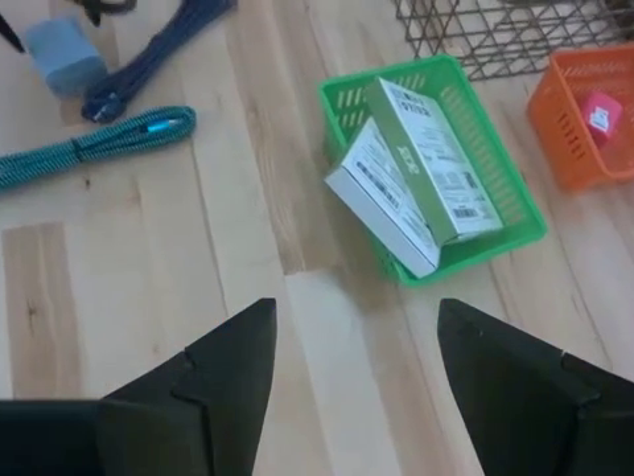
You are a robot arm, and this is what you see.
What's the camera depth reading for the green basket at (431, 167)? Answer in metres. Approximately 0.271 meters
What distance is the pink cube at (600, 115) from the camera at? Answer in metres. Approximately 0.354 meters
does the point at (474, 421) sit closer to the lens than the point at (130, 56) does Yes
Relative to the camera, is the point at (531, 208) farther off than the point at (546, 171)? No
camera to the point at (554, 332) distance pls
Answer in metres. Approximately 0.320 meters
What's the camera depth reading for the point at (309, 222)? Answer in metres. Approximately 0.316 meters
